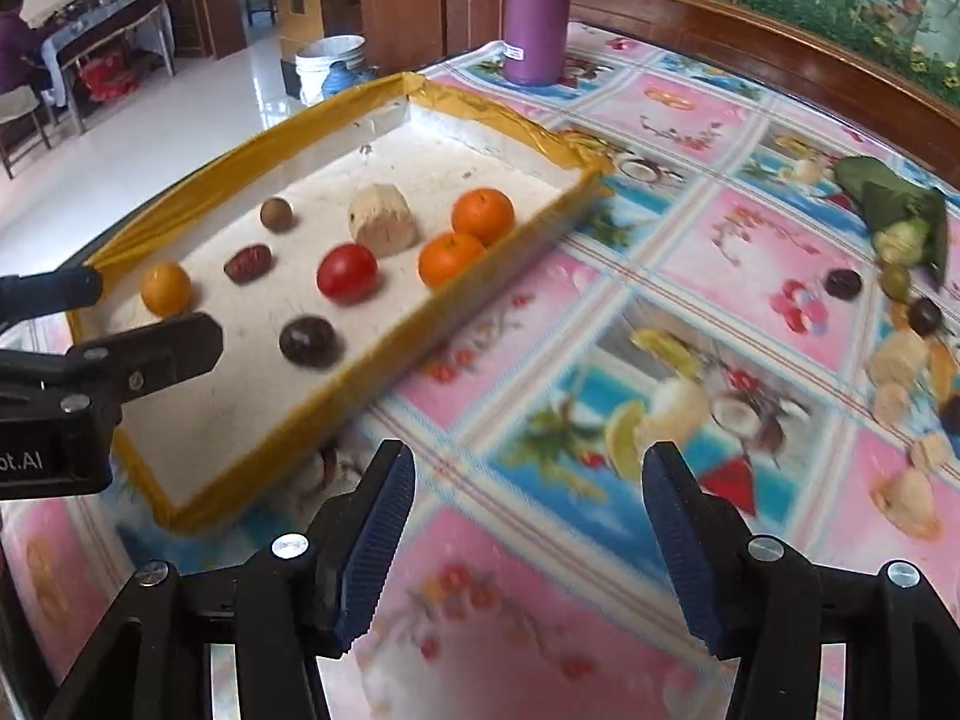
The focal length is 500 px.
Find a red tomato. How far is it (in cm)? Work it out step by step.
Pixel: (350, 269)
Opposite edges: (332, 300), (364, 247)
Apparent span = sqrt((364 - 332)^2 + (300 - 247)^2) = 62 px
Actual span ≈ 3.2 cm
Depth = focal length * actual span / apparent span = 500 * 3.2 / 62 = 25.8 cm
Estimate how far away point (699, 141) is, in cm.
39.3
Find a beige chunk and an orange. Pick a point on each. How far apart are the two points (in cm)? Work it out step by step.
Beige chunk: pixel (381, 221), depth ≈ 25.6 cm
Orange: pixel (453, 251), depth ≈ 23.8 cm
Difference in the image plane ≈ 4.7 cm
Depth difference = 25.6 - 23.8 = 1.8 cm
Distance = sqrt(difference in the image plane^2 + depth difference^2) = sqrt(4.7^2 + 1.8^2) = 5.0 cm
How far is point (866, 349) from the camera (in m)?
0.246
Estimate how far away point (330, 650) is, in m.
0.062
